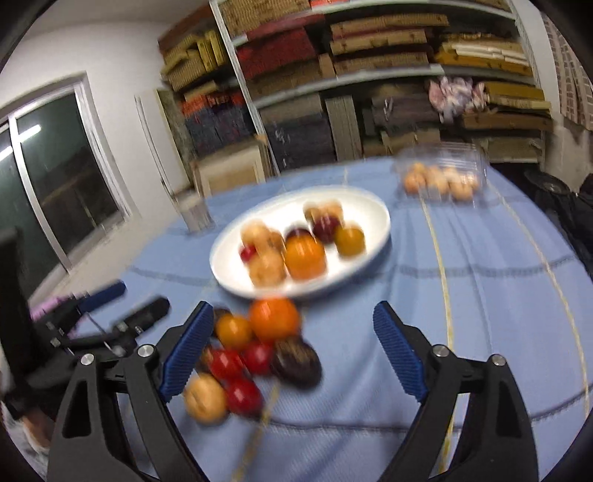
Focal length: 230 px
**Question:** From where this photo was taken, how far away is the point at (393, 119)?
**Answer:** Around 40.6 inches.

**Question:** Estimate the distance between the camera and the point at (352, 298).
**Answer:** Around 9.2 inches.

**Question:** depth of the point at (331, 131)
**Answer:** Around 48.1 inches.

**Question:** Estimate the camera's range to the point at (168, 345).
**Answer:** Around 2.8 inches.

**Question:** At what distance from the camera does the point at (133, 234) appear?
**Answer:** Around 47.3 inches.

